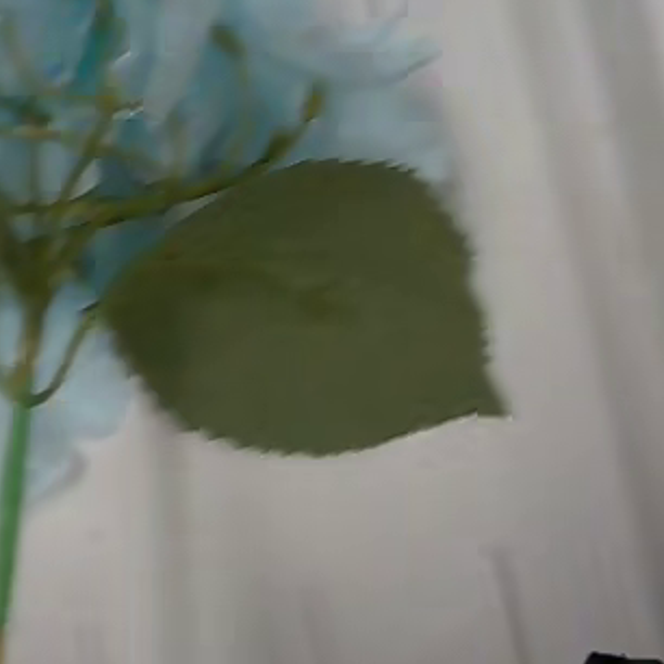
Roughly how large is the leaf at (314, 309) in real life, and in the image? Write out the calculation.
Real span ≈ 9.4 cm
Opposite edges: (128, 357), (466, 271)
Apparent span = √((466 − 128)² + (357 − 271)²) = 349 px
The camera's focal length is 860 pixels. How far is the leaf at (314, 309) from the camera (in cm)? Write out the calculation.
Depth = focal length × real span ÷ apparent span = 860 × 9.4 ÷ 349 = 23.2 cm
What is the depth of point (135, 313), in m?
0.232
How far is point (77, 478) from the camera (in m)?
0.234
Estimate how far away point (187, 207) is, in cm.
22.7
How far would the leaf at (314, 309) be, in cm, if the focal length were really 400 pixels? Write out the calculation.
Depth = focal length × real span ÷ apparent span = 400 × 9.4 ÷ 349 = 10.8 cm
